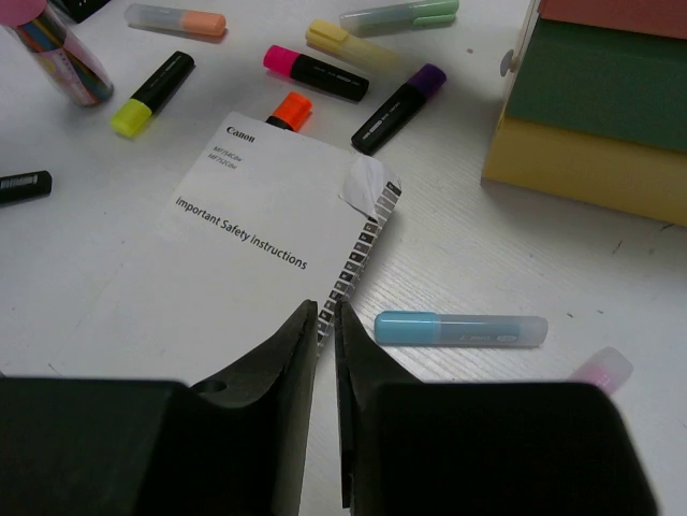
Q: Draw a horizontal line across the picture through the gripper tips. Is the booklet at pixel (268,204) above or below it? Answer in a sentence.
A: In the picture, the booklet at pixel (268,204) is above the gripper tips.
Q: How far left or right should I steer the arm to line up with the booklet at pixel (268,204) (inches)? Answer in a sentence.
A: I need to move sideways to line up with the booklet at pixel (268,204), and the move is 2.1 inches left.
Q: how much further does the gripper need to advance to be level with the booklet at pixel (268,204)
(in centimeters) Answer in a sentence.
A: The gripper's remaining advance to be level with the booklet at pixel (268,204) is 16.6 centimeters.
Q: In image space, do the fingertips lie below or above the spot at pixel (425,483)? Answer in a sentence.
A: The fingertips appear above the spot at pixel (425,483) in the picture.
